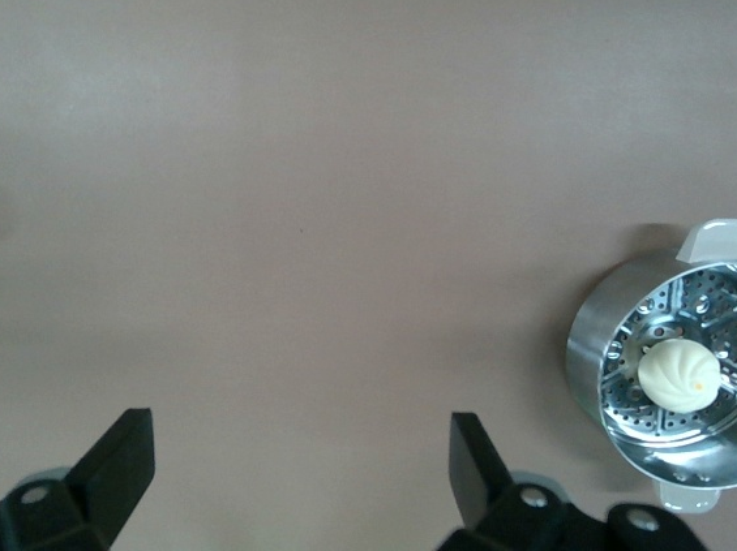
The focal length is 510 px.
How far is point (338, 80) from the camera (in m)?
0.523
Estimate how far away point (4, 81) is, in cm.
52.6
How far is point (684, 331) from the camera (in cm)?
56.2
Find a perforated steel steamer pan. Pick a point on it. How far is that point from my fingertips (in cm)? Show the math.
Where the fingertips would meet: pixel (306, 424), depth ≈ 16.4 cm
Perforated steel steamer pan: pixel (691, 293), depth ≈ 54.9 cm
Forward = object depth − fingertip depth = 54.9 − 16.4 = 38.5 cm
Right of the fingertips ≈ 39.7 cm
Down from the fingertips ≈ -0.1 cm
Distance = √(forward² + right² + down²) = √(38.5² + 39.7² + (-0.1)²) = 55.3 cm
